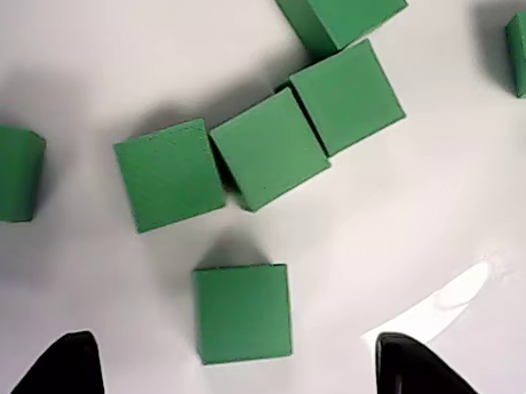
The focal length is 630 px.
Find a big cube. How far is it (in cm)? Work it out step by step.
Position in the image: (242, 302)
Opposite edges: (195, 317), (288, 310)
Size in the image = sqrt((288 - 195)**2 + (317 - 310)**2) = 93 px
Real size ~ 2.3 cm
Distance = focal length * real size / size in the image = 630 * 2.3 / 93 = 15.6 cm
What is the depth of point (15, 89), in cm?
15.5
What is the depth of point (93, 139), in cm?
16.1
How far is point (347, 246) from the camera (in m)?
0.179
